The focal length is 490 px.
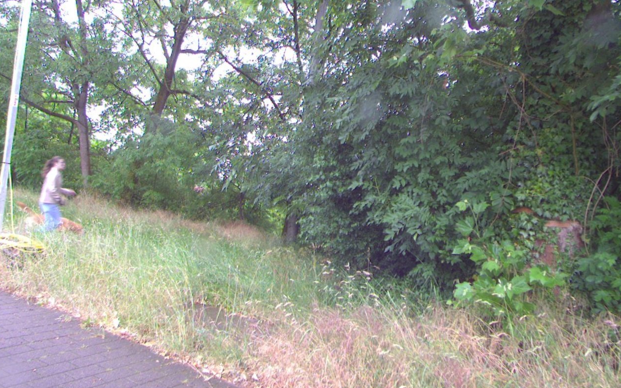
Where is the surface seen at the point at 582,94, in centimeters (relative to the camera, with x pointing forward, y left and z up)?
(370, -206, 73)

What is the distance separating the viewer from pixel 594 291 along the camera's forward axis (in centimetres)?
386

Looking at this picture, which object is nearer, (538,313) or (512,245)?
(538,313)

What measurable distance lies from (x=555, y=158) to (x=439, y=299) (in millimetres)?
1567

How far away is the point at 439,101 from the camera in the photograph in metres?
4.12

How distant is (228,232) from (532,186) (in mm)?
10486

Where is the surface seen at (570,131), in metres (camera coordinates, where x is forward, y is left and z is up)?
(4.12, -2.20, 0.51)

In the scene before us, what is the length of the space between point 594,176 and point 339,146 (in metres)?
2.44

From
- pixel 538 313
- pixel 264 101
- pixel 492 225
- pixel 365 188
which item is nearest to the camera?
pixel 538 313

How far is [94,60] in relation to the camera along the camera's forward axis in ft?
42.4

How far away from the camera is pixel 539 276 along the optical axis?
134 inches

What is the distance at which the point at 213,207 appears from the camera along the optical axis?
57.1 ft

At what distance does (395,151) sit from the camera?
4.58 m

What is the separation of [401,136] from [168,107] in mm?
14998

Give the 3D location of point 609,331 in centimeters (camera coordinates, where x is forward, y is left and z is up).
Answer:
(364, -225, -100)

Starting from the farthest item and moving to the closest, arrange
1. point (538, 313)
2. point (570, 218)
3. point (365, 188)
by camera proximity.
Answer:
1. point (365, 188)
2. point (570, 218)
3. point (538, 313)

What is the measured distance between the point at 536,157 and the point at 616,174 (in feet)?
3.26

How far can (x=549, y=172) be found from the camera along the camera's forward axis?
4.15 m

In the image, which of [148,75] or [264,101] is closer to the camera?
[264,101]

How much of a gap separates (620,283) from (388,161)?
2.12 m

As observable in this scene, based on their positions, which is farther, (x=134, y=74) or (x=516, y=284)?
(x=134, y=74)

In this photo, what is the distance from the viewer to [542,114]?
422 centimetres

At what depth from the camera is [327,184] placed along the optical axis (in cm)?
558
